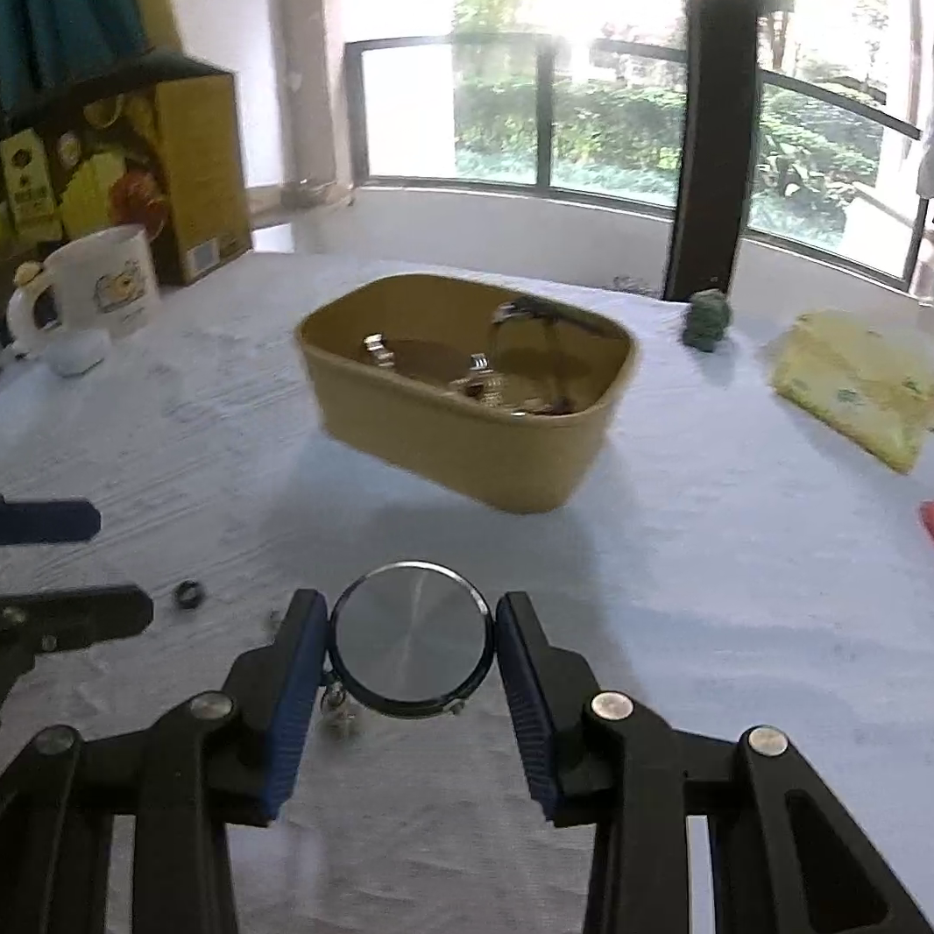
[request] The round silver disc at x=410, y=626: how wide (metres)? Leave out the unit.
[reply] 0.033
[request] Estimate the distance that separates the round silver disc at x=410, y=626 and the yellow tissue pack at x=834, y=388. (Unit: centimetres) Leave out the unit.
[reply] 31.5
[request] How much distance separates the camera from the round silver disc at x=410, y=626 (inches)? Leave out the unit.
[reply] 4.4
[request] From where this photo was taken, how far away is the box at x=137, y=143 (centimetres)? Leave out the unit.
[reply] 39.7
